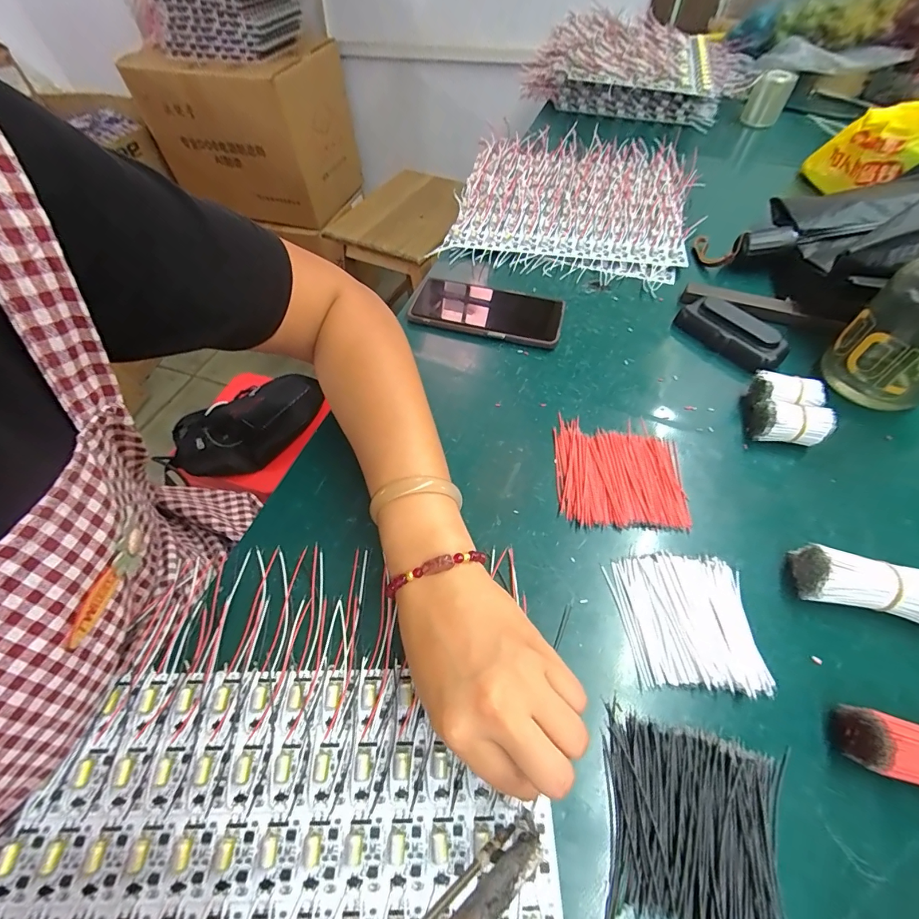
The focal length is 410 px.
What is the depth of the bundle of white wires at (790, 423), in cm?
35.8
